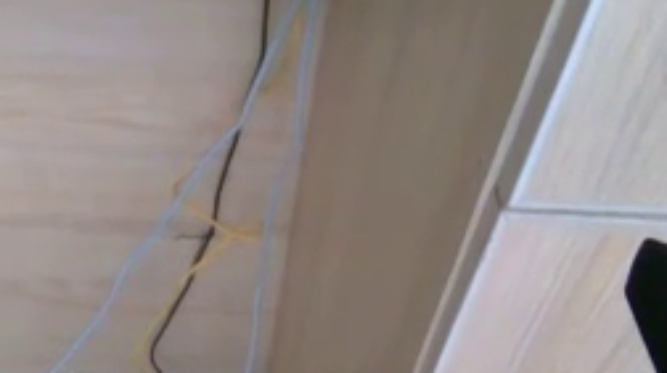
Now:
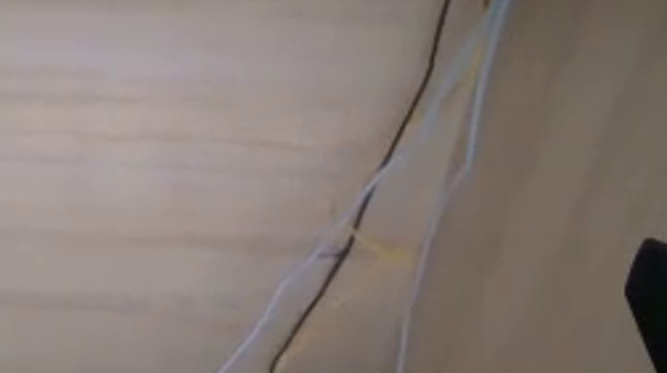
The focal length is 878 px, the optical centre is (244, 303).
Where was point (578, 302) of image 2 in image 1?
[363, 274]
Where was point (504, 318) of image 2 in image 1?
[326, 294]
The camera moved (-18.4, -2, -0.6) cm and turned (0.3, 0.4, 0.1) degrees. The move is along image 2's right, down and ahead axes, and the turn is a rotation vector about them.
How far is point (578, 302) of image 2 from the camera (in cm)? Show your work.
Same point in image 1: (363, 274)
Lens distortion: small
Corrected for the turn = (363, 274) rotated by (-0.3, -0.4, -0.1) degrees = (357, 278)
Parallax in x = 357 - 578 = -221 px
Pixels from centre = 357 - 244 = 113 px
Depth = (focal length * move right - pixels from centre * move ahead) / parallax = (878 * (-18.4) - 113 * (-0.6)) / (-221) = (-16155.2 - (-67.8)) / (-221) = -16087.4 / (-221) = 72.8 cm
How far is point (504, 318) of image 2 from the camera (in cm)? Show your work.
Same point in image 1: (326, 294)
Lens distortion: small
Corrected for the turn = (326, 294) rotated by (-0.3, -0.4, -0.1) degrees = (320, 298)
Parallax in x = 320 - 504 = -184 px
Pixels from centre = 320 - 244 = 76 px
Depth = (focal length * move right - pixels from centre * move ahead) / parallax = (878 * (-18.4) - 76 * (-0.6)) / (-184) = (-16155.2 - (-45.6)) / (-184) = -16109.6 / (-184) = 87.6 cm
